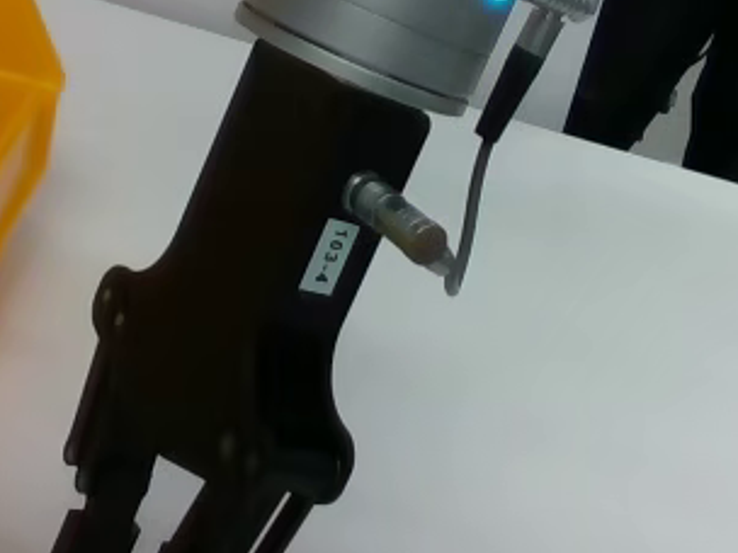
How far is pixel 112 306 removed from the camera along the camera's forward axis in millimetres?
332

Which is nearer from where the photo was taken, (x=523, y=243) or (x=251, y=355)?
(x=251, y=355)

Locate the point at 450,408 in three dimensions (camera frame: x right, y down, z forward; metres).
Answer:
(0.028, 0.046, 0.517)

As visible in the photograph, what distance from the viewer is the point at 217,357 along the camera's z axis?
0.309 meters

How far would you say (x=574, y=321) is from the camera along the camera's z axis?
0.602 meters

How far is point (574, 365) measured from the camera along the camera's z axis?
0.569 m

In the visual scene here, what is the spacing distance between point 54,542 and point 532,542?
14.6cm

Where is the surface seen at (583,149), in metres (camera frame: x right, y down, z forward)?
(0.116, -0.069, 0.796)

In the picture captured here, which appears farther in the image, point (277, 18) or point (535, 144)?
point (535, 144)

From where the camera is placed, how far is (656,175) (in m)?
0.788

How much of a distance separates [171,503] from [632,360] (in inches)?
8.89

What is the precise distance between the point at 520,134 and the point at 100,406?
1.608ft

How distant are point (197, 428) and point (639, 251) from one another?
0.413m

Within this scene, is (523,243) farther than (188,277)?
Yes

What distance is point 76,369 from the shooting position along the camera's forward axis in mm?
483

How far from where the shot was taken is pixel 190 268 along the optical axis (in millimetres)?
312

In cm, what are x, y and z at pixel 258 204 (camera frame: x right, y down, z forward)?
(-2.3, -1.5, 30.0)

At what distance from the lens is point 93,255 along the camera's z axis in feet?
1.828

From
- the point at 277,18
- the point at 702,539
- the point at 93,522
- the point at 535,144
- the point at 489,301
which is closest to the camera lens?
the point at 277,18

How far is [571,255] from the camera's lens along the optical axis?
0.664 metres

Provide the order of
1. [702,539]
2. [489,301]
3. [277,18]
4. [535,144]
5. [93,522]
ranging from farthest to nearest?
[535,144], [489,301], [702,539], [93,522], [277,18]

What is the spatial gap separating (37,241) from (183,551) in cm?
26.1

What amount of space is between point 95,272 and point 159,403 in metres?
0.235
